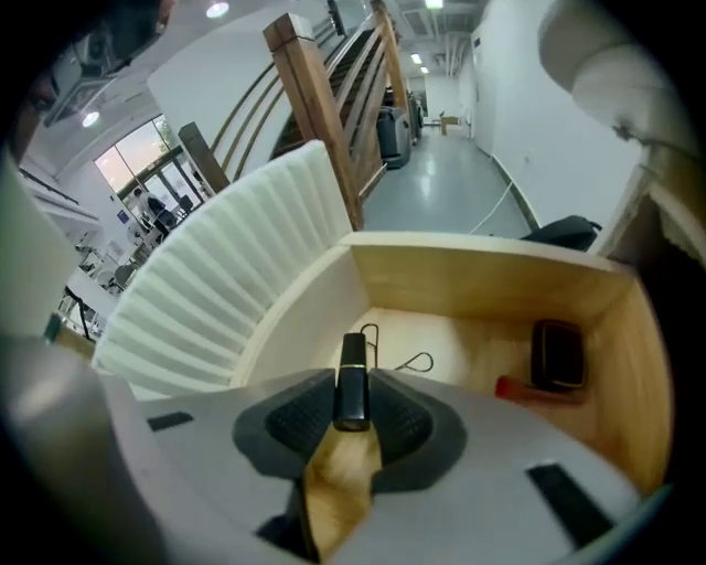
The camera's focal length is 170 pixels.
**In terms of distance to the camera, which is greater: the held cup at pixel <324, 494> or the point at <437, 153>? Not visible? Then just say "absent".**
absent

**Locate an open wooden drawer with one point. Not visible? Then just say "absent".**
<485, 276>

